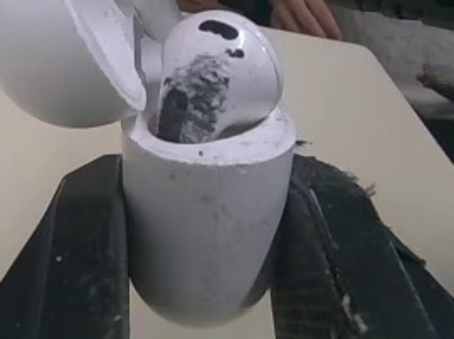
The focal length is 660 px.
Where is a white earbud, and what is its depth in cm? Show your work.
Location: (221, 79)
Endpoints: (219, 12), (219, 136)
Apparent size = 136 - 12 = 124 px
Real size ≈ 1.5 cm
Distance = focal length × real size / apparent size = 660 × 1.5 / 124 = 8.0 cm
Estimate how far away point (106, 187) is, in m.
0.079
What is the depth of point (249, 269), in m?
0.078
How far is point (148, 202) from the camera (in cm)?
7.6
